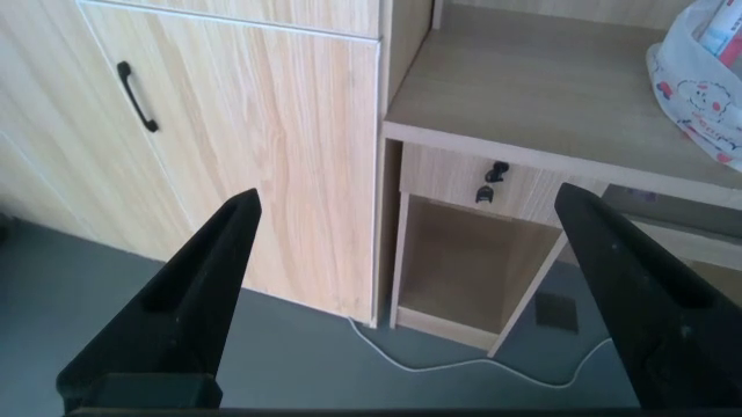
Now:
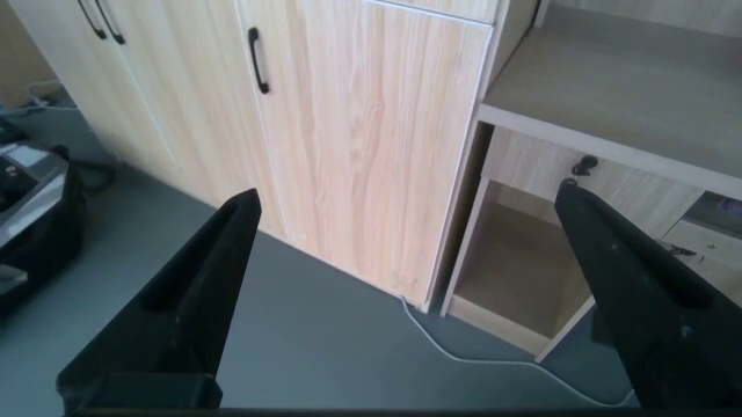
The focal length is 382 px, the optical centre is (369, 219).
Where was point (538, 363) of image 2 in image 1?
[491, 357]
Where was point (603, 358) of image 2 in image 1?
[550, 341]
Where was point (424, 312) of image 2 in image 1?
[373, 327]
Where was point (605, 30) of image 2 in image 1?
[501, 27]
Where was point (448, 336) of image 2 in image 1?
[400, 348]
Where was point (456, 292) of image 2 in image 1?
[400, 304]
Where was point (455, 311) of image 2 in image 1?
[403, 321]
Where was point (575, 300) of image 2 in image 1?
[515, 293]
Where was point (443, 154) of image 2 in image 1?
[357, 175]
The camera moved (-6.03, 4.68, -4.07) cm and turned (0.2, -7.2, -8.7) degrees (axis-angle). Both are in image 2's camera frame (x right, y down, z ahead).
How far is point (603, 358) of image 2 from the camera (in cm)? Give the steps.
Same point in image 1: (550, 341)
Lens distortion: small
With the camera's turn undone = (550, 341) rotated by (-0.2, 7.2, 8.7) degrees = (590, 382)
Shift in y = 382 - 358 = 24 px
Pixels from centre = 382 - 219 = 163 px
Depth = (focal length × move down - pixels from centre × move ahead) / shift = (382 × 4.68 - 163 × (-4.07)) / 24 = (1787.76 - (-663.41)) / 24 = 2451.17 / 24 = 102.1 cm
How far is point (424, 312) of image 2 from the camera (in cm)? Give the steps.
Same point in image 1: (373, 327)
Lens distortion: small
With the camera's turn undone = (373, 327) rotated by (-0.2, 7.2, 8.7) degrees = (404, 332)
Shift in x = 404 - 424 = -20 px
Pixels from centre = 404 - 369 = 35 px
Depth = (focal length × move right - pixels from centre × move ahead) / shift = (382 × (-6.03) - 35 × (-4.07)) / (-20) = (-2303.46 - (-142.45)) / (-20) = -2161.01 / (-20) = 108.1 cm
